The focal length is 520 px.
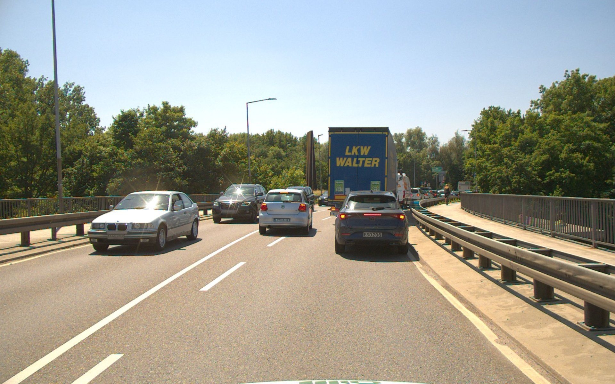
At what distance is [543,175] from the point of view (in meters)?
53.0

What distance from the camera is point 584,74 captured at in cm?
6820

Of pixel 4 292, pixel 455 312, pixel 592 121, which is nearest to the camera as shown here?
pixel 455 312

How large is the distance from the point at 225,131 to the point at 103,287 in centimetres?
4110

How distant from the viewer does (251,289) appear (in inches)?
307

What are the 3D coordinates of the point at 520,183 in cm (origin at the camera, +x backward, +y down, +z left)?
(-5120, -55, -2062)

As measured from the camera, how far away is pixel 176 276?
28.8 ft

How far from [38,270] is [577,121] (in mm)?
61747

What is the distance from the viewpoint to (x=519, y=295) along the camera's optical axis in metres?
6.75

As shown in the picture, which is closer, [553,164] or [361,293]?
[361,293]

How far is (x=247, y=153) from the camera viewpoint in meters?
47.9

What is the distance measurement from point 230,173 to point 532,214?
32.5 m

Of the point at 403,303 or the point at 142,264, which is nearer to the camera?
the point at 403,303

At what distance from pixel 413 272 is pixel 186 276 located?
4048 mm

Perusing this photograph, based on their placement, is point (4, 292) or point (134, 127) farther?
point (134, 127)

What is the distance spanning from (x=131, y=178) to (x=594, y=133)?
48.2 metres

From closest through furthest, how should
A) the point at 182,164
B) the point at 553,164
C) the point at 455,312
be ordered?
the point at 455,312
the point at 182,164
the point at 553,164

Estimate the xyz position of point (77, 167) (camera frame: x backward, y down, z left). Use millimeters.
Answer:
(-45994, -1807, 20914)

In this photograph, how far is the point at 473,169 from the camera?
6492 cm

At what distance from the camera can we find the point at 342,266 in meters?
10.1

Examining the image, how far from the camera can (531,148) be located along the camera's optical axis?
56.2 m

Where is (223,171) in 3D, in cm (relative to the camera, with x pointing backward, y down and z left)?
(-4399, -143, 757)

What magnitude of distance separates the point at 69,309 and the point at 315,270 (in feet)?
14.3
